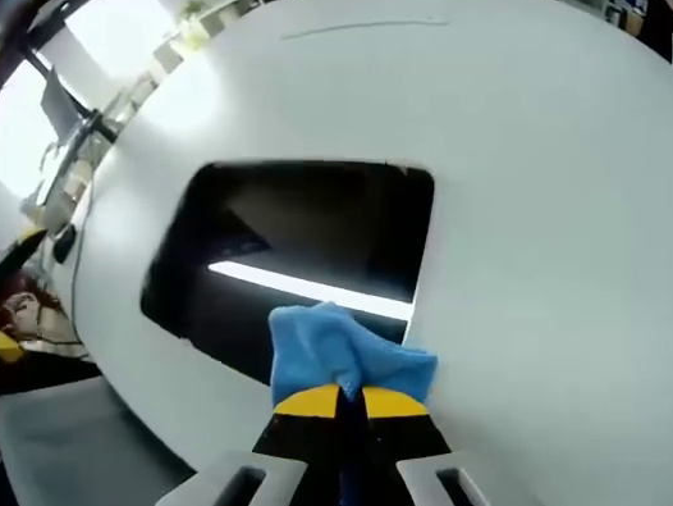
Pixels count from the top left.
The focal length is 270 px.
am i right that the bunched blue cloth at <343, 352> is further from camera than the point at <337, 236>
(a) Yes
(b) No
b

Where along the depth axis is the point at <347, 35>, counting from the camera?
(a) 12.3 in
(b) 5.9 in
a

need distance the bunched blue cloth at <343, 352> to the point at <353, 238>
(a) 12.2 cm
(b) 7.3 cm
b

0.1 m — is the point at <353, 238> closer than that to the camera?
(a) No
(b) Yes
a

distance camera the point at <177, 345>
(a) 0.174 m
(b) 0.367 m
a

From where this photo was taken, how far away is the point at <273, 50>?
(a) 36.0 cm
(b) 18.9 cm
a

